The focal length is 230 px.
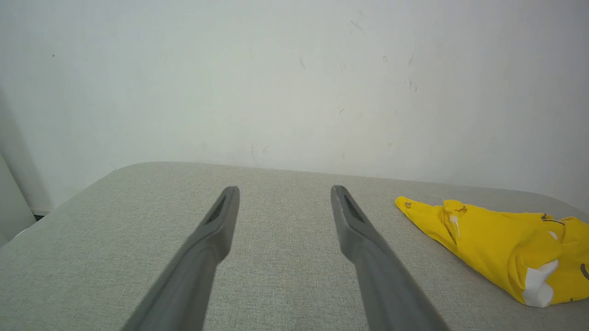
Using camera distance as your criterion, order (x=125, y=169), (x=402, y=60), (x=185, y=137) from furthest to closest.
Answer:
1. (x=185, y=137)
2. (x=402, y=60)
3. (x=125, y=169)

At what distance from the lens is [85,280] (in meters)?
0.230

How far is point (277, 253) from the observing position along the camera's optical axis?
272 millimetres

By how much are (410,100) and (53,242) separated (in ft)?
2.438

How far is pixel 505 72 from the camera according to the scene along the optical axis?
1.827 ft

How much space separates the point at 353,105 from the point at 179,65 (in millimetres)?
459

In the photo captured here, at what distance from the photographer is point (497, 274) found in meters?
0.235

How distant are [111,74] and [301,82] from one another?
0.496 metres

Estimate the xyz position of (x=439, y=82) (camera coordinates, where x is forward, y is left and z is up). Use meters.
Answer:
(0.572, -0.379, 0.205)

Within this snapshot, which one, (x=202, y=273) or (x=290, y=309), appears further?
(x=290, y=309)

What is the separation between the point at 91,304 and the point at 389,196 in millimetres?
434

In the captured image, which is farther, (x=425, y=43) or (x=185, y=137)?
(x=185, y=137)

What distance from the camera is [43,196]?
743 millimetres

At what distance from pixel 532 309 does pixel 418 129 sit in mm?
480

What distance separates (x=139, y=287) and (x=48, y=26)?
2.367 feet

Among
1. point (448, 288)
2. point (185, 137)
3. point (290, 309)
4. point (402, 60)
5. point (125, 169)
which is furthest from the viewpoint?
point (185, 137)

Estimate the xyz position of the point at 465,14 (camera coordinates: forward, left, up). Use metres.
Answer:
(0.509, -0.409, 0.346)

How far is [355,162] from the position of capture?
67.2 cm

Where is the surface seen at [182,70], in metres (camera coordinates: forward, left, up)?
(0.574, 0.278, 0.233)

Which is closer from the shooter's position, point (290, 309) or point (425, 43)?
point (290, 309)

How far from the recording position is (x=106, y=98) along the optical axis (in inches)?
23.81

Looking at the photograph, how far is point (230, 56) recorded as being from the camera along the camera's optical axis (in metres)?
0.559

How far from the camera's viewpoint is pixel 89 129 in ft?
2.105
